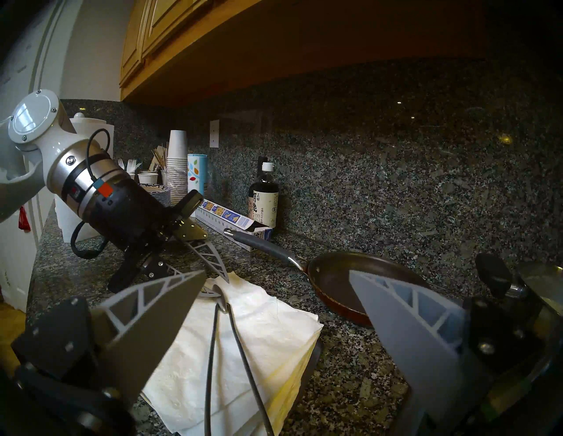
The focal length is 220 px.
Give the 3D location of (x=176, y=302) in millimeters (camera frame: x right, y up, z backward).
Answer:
(-42, -35, -84)

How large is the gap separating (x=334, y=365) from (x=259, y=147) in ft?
2.089

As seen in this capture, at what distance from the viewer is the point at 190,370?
157 mm

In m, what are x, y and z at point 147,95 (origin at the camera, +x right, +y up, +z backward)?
(-0.568, 0.527, -0.842)

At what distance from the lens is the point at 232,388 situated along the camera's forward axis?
0.145 meters

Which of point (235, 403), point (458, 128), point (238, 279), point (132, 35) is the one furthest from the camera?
point (132, 35)

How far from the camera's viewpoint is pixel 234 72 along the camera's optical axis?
22.79 inches

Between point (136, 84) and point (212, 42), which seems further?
point (136, 84)

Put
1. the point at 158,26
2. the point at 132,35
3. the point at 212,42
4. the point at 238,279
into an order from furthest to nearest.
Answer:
the point at 132,35 > the point at 158,26 > the point at 212,42 > the point at 238,279

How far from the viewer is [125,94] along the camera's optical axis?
84.1 cm

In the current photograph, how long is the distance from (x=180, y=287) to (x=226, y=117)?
0.849 meters

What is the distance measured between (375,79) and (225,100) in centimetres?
57.8

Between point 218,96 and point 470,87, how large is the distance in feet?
2.725

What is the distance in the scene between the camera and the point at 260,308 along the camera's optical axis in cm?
24.6

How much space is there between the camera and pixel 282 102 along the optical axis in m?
0.613

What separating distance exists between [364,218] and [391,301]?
1.467 ft

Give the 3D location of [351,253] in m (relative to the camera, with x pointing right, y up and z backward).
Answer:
(0.154, -0.079, -0.443)

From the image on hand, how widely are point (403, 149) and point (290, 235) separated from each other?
0.367 metres

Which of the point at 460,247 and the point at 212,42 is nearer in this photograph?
the point at 460,247

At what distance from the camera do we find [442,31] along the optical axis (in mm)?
254

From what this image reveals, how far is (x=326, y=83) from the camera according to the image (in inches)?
20.09

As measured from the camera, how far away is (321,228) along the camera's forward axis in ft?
1.910

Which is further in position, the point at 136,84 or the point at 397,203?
the point at 136,84
